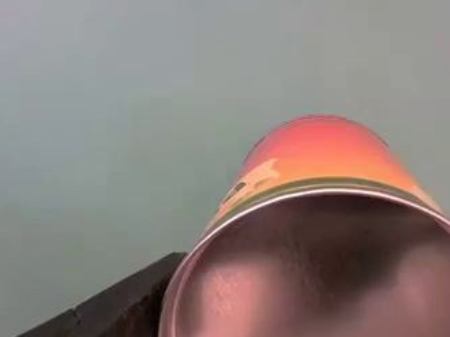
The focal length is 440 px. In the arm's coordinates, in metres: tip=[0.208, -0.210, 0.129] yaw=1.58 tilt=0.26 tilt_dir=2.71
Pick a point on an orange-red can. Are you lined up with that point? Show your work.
Orange-red can: pixel (337, 273)
Going straight down, the gripper lands at: (325, 272)
Error right in the picture ≈ -0.001 m
Error up in the picture ≈ 0.005 m
Picture right, in the arm's axes = (cos(yaw), sin(yaw)) = (cos(1.58), sin(1.58)) = (-0.009, 1.000)
Picture up, in the arm's axes = (-sin(yaw), cos(yaw)) = (-1.000, -0.009)
Move = error right × picture right + error up × picture up = -0.001 × (-0.009, 1.000) + 0.005 × (-1.000, -0.009) = (-0.005, -0.001) m
Target = tip + move = (0.208, -0.210) + (-0.005, -0.001) = (0.203, -0.211) m
Distance to move = √((-0.005)² + (-0.001)²) = 0.005 m
Lined up (within 0.02 m)? 0.005 < 0.02, so yes
